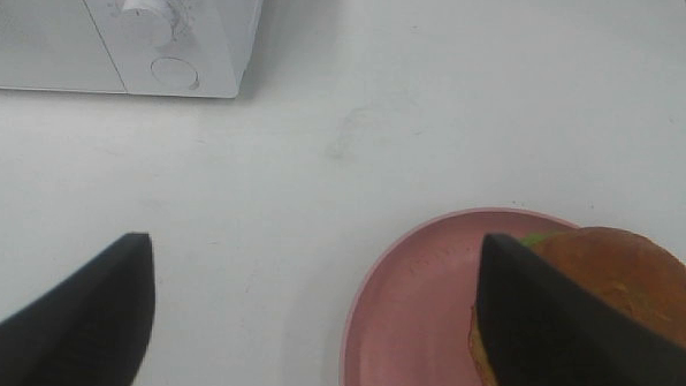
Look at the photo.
Which is more near to the fingers, the round pink plate at (410, 319) or the burger at (629, 266)? Tell me briefly.
=> My pick is the burger.
